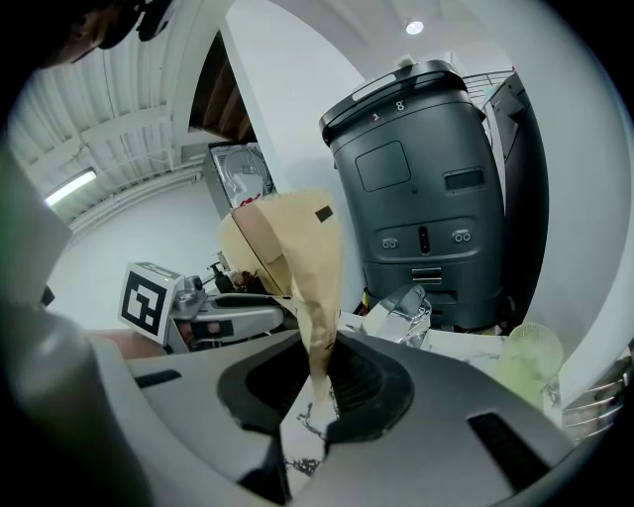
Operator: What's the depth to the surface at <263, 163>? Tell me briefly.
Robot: Somewhere near 1.38 m.
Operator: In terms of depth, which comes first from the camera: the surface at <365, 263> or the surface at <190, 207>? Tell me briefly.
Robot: The surface at <365, 263> is the nearer one.
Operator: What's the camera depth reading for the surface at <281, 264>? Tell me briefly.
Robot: Maybe 0.68 m.
